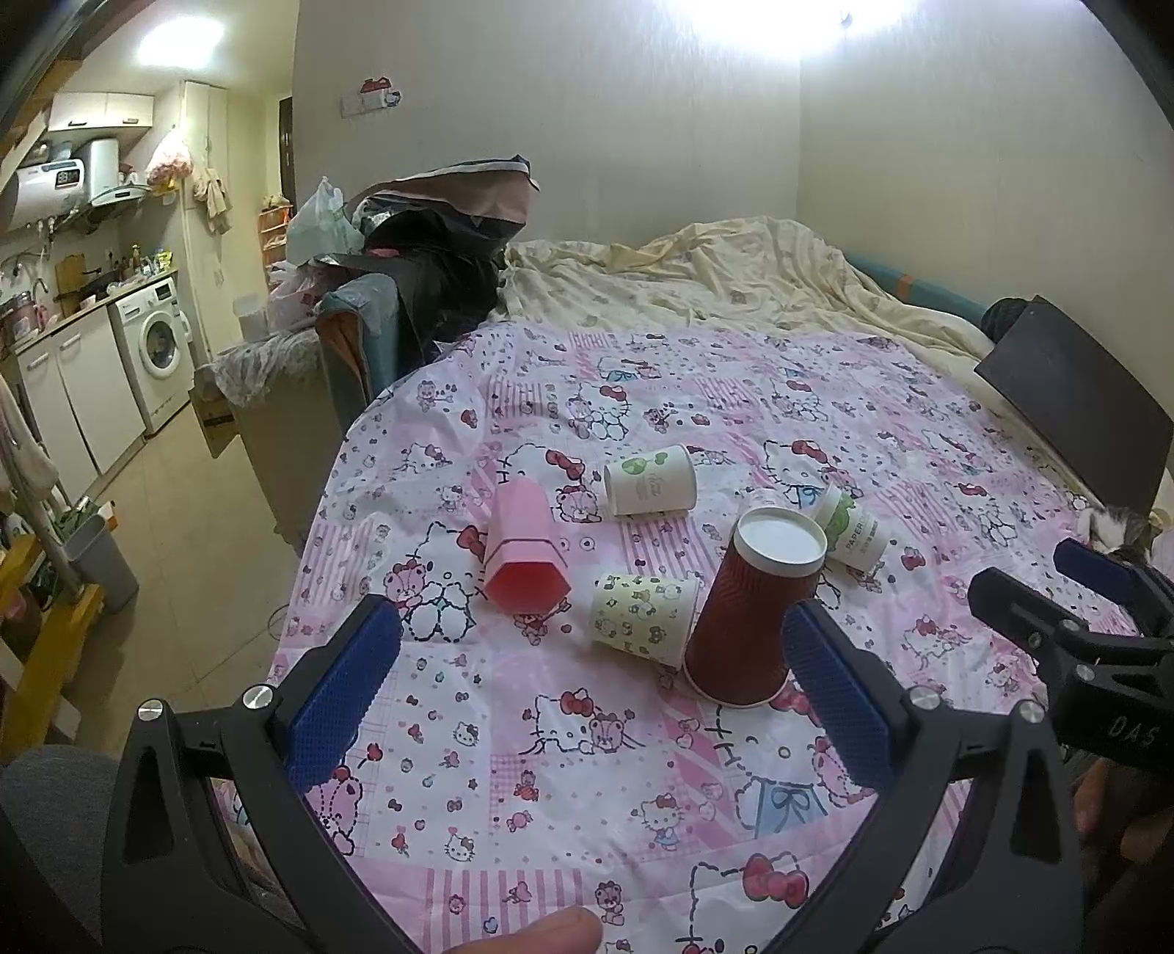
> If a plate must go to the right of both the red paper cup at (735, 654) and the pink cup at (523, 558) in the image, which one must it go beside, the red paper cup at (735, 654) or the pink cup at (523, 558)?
the red paper cup
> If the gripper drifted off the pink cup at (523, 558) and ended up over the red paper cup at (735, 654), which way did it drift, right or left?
right
